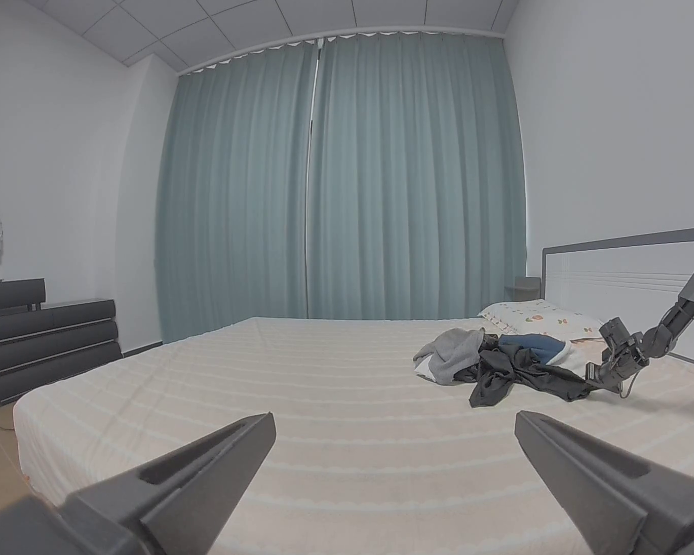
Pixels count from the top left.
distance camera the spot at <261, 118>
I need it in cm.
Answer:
208.8 cm
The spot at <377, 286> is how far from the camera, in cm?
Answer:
191.6 cm
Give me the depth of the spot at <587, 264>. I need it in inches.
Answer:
38.0 in
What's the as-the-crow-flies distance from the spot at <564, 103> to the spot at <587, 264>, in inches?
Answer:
38.8 in
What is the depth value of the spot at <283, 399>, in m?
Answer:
0.602 m
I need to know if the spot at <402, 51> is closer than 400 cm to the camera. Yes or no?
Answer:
yes
